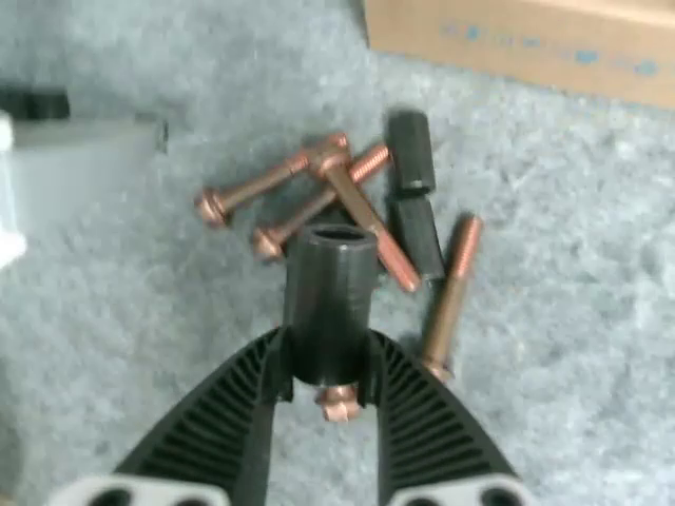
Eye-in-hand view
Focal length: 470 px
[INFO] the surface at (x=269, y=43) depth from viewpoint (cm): 23.3
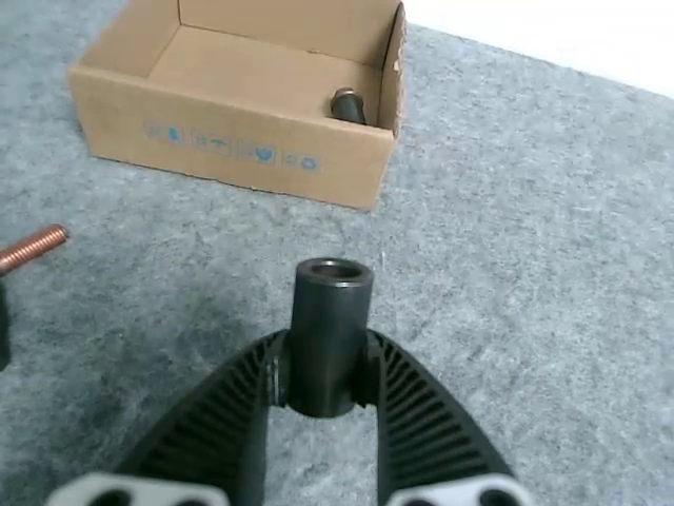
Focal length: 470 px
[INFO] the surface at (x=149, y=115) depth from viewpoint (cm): 22.2
